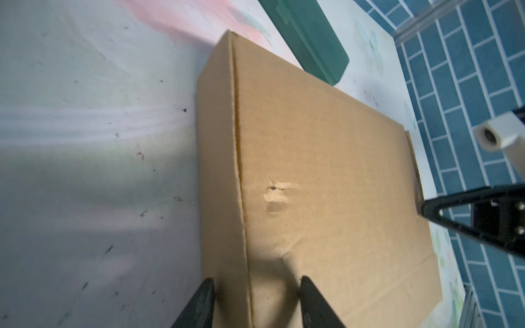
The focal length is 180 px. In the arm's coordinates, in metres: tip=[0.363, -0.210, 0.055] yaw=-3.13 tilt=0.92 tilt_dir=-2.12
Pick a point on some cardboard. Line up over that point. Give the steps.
Cardboard: pixel (310, 197)
Spot straight below the gripper: (253, 286)
Gap right in the picture ≈ 0.036 m
Gap up in the picture ≈ 0.045 m
Picture right, in the arm's axes = (cos(yaw), sin(yaw)) = (cos(-3.13), sin(-3.13)) = (-1.000, -0.012)
Picture up, in the arm's axes = (-sin(yaw), cos(yaw)) = (0.012, -1.000)
Move = gap right × picture right + gap up × picture up = 0.036 × (-1.000, -0.012) + 0.045 × (0.012, -1.000) = (-0.035, -0.045) m
Goal = tip + move = (0.363, -0.210) + (-0.035, -0.045) = (0.328, -0.255) m
Distance to move = √((-0.035)² + (-0.045)²) = 0.057 m
Already lined up (within 0.02 m)? 0.057 ≥ 0.02, so no
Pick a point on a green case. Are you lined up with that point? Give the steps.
Green case: pixel (298, 17)
Spot straight below the gripper: (253, 286)
Gap right in the picture ≈ 0.071 m
Gap up in the picture ≈ 0.246 m
Picture right, in the arm's axes = (cos(yaw), sin(yaw)) = (cos(-3.13), sin(-3.13)) = (-1.000, -0.012)
Picture up, in the arm's axes = (-sin(yaw), cos(yaw)) = (0.012, -1.000)
Move = gap right × picture right + gap up × picture up = 0.071 × (-1.000, -0.012) + 0.246 × (0.012, -1.000) = (-0.068, -0.247) m
Goal = tip + move = (0.363, -0.210) + (-0.068, -0.247) = (0.295, -0.457) m
Distance to move = √((-0.068)² + (-0.247)²) = 0.256 m
Lined up (within 0.02 m)? 0.256 ≥ 0.02, so no
